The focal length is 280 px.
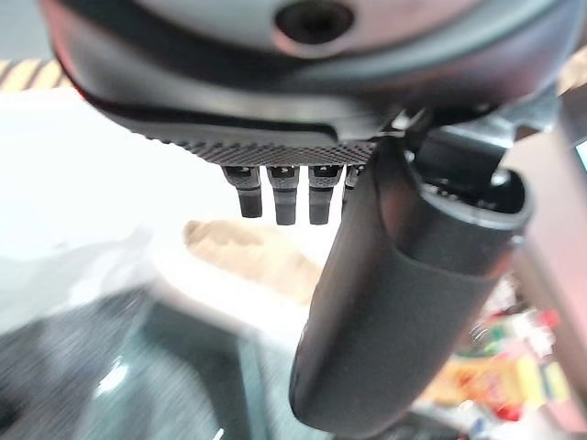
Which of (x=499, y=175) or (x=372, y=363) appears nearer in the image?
(x=499, y=175)

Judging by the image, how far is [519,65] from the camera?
0.145 ft

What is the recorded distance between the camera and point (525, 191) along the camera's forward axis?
0.186 feet

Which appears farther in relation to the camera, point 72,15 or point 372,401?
point 372,401

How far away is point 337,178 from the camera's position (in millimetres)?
130

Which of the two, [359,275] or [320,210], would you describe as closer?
[359,275]

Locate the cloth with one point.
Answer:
[249,252]

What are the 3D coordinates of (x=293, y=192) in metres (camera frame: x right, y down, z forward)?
(-0.008, -0.024, 0.160)

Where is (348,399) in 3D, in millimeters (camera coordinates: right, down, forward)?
(14, 54, 92)

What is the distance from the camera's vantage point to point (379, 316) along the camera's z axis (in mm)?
70

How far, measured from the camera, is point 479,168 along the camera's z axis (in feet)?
0.178

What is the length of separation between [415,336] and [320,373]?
0.120 feet

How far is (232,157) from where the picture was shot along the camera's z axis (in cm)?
8.6

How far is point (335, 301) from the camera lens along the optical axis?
80 millimetres

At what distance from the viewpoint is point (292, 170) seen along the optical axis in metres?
0.134

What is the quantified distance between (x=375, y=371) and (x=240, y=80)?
0.081m

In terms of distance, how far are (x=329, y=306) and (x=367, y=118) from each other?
0.053m

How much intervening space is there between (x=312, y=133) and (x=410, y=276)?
0.038 meters
